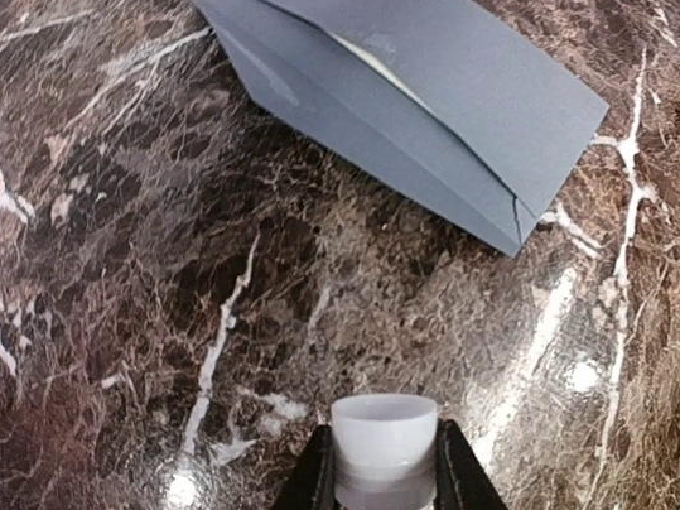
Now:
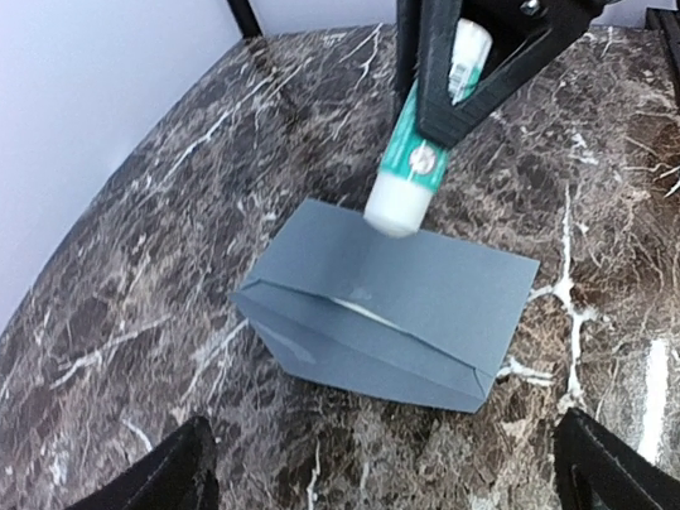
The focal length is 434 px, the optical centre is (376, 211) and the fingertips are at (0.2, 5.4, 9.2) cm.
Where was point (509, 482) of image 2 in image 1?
[522, 374]
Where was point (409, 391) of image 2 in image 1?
[423, 193]
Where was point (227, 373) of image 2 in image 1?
[146, 97]
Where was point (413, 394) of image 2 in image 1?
[428, 198]
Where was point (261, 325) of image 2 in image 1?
[230, 36]
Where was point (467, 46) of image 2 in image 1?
out of view
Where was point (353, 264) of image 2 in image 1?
[378, 5]
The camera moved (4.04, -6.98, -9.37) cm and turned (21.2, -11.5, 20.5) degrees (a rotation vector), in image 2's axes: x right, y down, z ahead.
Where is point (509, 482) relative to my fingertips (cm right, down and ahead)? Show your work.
In image 1: (522, 374)
Lens distortion: noticeable, but triangulation still works here
Corrected for the turn = (522, 374) rotated by (-21.2, 11.5, -20.5) degrees = (781, 520)
Shift in x = 781 - 509 = 272 px
Pixels from centre = 781 - 376 = 405 px
Depth = (focal length · move right - pixels from centre · move ahead) / shift = (434 · 4.04 - 405 · (-9.37)) / 272 = (1753.36 - (-3794.85)) / 272 = 5548.21 / 272 = 20.4 cm
Right of the camera ≈ 7.5 cm
Down from the camera ≈ 15.3 cm
Offset = (right, down, depth) - fingertips = (7.5, 15.3, 20.4) - (0.2, 5.4, 9.2) = (7.3, 9.9, 11.2) cm
Between the fingers? no
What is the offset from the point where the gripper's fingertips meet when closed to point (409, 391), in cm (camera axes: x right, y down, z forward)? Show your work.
In image 1: (423, 193)
Lens distortion: small
Corrected for the turn = (423, 193) rotated by (-21.2, 11.5, -20.5) degrees = (538, 325)
Shift in x = 538 - 409 = 129 px
Pixels from centre = 538 - 376 = 162 px
Depth = (focal length · move right - pixels from centre · move ahead) / shift = (434 · 4.04 - 162 · (-9.37)) / 129 = (1753.36 - (-1517.94)) / 129 = 3271.3 / 129 = 25.4 cm
Right of the camera ≈ 2.0 cm
Down from the camera ≈ 11.2 cm
Offset = (right, down, depth) - fingertips = (2.0, 11.2, 25.4) - (0.2, 5.4, 9.2) = (1.8, 5.8, 16.2) cm
Between the fingers? no
